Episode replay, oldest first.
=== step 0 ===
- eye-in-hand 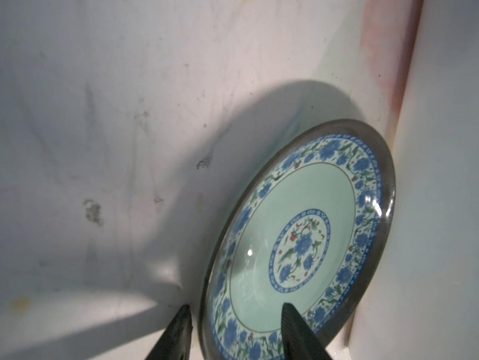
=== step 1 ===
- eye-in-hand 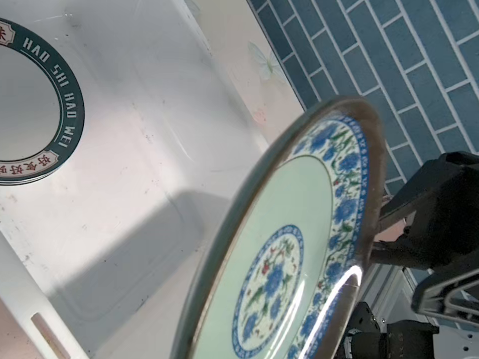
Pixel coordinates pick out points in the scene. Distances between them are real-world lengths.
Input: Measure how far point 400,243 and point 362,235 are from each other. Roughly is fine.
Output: 3 cm.
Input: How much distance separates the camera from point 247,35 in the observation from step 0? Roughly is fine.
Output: 8 cm.
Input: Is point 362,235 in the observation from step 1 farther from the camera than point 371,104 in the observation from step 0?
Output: Yes.
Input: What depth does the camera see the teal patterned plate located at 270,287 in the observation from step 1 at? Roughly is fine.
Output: 14 cm.
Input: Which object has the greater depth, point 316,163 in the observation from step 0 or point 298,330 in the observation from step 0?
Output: Point 316,163 in the observation from step 0.
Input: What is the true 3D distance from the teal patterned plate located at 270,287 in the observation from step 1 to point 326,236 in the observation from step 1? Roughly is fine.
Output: 4 cm.
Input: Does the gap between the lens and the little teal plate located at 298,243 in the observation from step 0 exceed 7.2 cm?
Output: Yes.
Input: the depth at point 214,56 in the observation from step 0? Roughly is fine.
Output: 8 cm.
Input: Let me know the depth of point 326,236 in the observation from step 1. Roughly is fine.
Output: 17 cm.
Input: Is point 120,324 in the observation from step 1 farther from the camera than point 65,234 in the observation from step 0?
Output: Yes.
